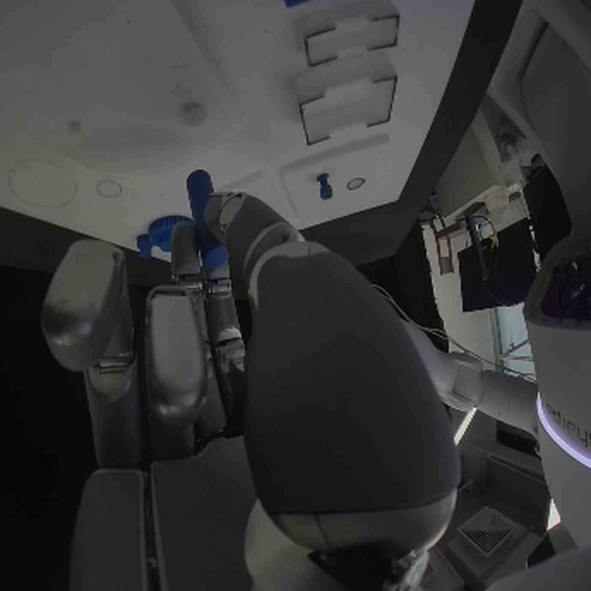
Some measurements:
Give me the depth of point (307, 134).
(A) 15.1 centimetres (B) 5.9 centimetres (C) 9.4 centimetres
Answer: (A) 15.1 centimetres
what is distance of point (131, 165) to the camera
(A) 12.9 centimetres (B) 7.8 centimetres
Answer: (A) 12.9 centimetres
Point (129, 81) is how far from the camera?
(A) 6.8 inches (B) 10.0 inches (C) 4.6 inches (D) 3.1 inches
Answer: (D) 3.1 inches
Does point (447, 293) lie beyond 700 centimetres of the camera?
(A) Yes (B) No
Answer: (B) No
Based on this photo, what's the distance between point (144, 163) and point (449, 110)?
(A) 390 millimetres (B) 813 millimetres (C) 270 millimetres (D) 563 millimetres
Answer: (C) 270 millimetres
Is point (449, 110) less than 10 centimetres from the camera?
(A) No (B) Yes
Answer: (A) No
